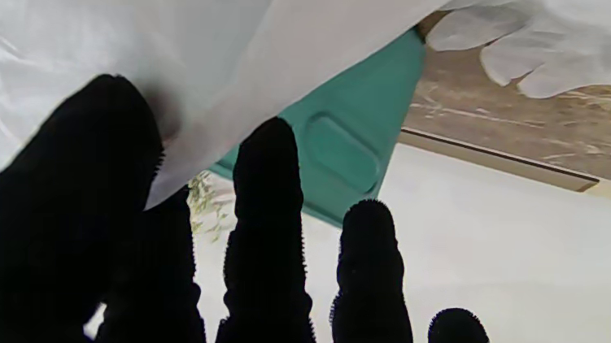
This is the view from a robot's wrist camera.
Query: Depth of the spot at column 356, row 323 from the viewer?
Result: 116 mm
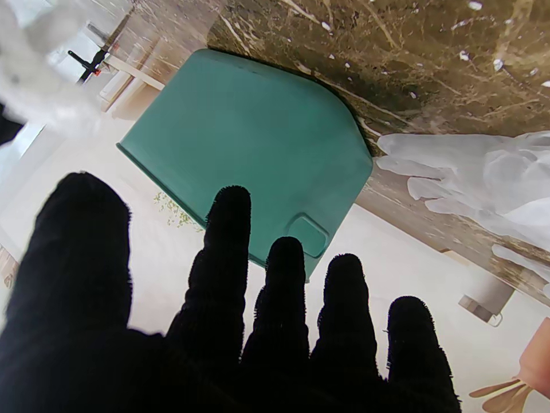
Query: Depth of the spot at column 173, row 266 from the viewer?
Result: 729 mm
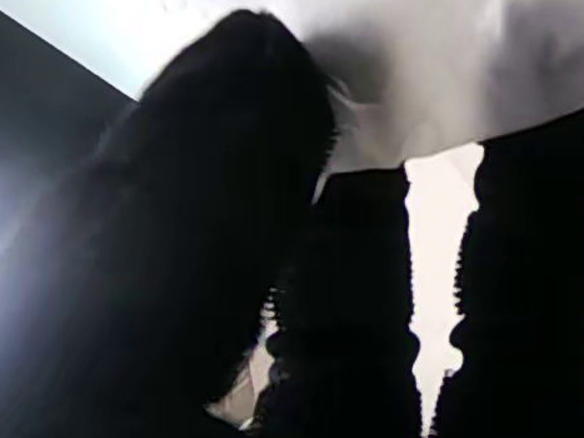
Query: Depth of the spot at column 387, row 354 from the viewer?
Result: 111 mm
